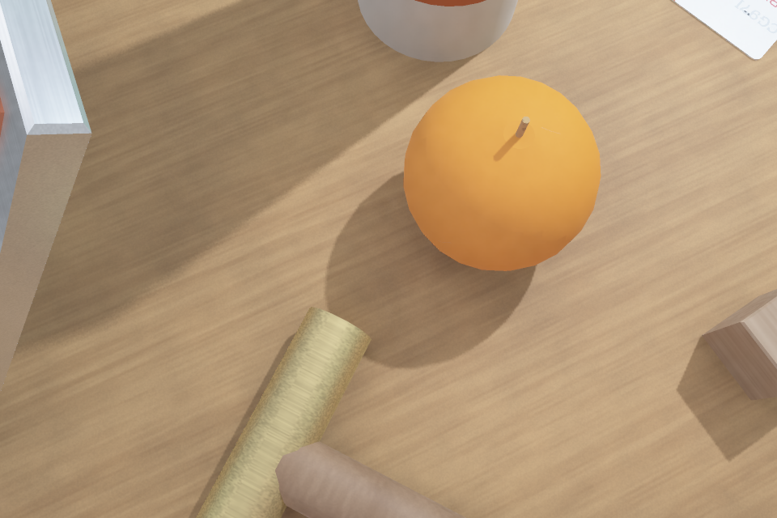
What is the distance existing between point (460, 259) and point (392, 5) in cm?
11.4

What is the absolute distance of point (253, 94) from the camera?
30.0cm

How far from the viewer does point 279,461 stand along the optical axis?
0.233m

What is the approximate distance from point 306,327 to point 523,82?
0.118 m

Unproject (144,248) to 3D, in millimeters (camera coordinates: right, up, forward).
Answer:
(-102, 5, 279)

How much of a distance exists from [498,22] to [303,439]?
0.641 ft

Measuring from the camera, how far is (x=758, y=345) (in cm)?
24.4

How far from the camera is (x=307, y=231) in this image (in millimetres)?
283

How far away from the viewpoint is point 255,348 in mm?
269

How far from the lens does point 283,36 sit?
0.309m

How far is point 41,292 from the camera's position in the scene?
0.272 metres

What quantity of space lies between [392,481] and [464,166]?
115 millimetres

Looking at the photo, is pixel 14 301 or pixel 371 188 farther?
pixel 371 188

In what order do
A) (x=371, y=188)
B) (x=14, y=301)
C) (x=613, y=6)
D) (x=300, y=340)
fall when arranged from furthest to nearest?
1. (x=613, y=6)
2. (x=371, y=188)
3. (x=300, y=340)
4. (x=14, y=301)

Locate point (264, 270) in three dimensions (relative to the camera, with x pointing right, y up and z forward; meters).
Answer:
(-0.052, -0.005, 0.278)

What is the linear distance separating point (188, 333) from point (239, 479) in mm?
67

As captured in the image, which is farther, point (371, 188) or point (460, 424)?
point (371, 188)

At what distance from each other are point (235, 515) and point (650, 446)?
16.0 centimetres

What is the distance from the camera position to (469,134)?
22.6cm

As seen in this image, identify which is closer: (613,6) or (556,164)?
(556,164)

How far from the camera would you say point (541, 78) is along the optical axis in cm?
30.7

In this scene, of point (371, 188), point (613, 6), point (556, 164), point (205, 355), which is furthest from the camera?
point (613, 6)

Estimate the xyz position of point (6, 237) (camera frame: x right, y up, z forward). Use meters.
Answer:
(-0.062, 0.003, 0.108)
